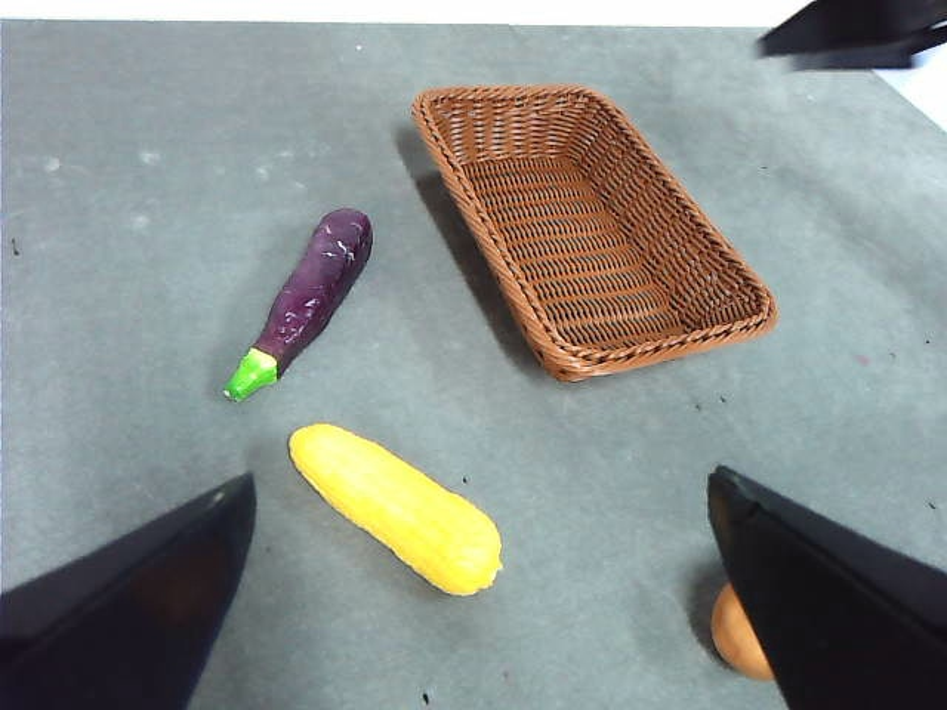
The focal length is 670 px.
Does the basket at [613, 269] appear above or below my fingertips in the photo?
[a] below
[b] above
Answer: [b]
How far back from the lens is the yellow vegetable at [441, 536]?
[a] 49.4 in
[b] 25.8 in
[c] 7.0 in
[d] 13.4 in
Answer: [d]
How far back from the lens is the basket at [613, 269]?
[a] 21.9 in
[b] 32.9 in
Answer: [a]
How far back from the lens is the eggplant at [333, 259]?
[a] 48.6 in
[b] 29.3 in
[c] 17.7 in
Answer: [c]
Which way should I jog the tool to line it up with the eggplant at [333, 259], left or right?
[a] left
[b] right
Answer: [a]
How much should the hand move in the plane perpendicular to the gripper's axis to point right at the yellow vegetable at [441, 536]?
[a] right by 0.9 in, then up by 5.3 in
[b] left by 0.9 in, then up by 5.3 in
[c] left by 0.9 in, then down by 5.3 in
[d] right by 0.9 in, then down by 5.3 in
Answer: [c]
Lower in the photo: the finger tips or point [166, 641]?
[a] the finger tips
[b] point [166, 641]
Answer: [b]
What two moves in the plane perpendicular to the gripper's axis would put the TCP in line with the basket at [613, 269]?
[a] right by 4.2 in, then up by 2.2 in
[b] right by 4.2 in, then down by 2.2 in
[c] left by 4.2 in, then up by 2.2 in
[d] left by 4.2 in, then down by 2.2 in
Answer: [b]
